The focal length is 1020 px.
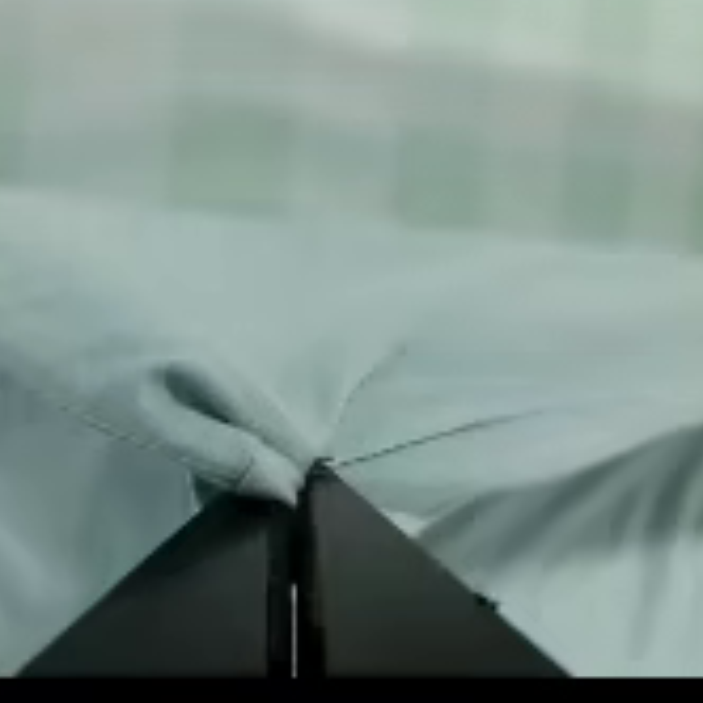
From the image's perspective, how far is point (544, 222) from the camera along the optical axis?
1.156 feet

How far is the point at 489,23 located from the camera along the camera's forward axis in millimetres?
326

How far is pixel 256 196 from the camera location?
0.922ft

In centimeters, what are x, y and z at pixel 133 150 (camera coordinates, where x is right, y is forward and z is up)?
(-5.6, 25.7, 5.1)

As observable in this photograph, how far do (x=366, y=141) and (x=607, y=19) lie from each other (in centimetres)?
11.4

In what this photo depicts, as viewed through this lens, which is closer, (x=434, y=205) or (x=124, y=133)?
(x=124, y=133)

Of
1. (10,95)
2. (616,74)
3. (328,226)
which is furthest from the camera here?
(616,74)

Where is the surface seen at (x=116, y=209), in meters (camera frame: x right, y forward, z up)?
(-0.060, 0.256, 0.036)

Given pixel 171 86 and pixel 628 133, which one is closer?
pixel 171 86

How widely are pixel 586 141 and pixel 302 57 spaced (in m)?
0.12

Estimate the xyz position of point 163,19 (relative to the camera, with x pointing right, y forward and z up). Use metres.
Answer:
(-0.048, 0.258, 0.085)

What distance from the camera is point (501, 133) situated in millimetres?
336

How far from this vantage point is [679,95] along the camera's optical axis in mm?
388

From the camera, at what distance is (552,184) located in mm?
353

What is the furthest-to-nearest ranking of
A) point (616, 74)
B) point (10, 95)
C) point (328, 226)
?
point (616, 74) → point (328, 226) → point (10, 95)

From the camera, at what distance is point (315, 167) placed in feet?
0.96

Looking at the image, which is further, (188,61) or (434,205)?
(434,205)

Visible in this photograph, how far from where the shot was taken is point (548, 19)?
342 millimetres

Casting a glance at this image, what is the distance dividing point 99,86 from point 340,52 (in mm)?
76

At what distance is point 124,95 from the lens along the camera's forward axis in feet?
0.83

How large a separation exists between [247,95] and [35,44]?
6.0 cm

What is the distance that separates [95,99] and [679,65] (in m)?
0.23
